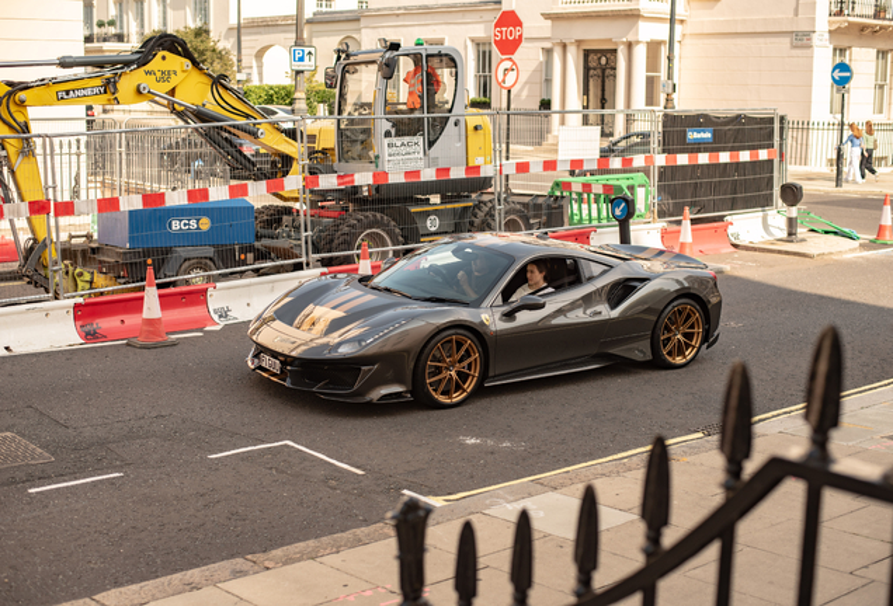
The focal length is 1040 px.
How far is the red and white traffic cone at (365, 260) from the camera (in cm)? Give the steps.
Edge pixels: (364, 240), (364, 274)
True span ≈ 41.5 cm
Apparent span = 274 - 240 = 34 px
Distance from the camera = focal length · true span / apparent span = 1040 · 41.5 / 34 = 1269.4 cm
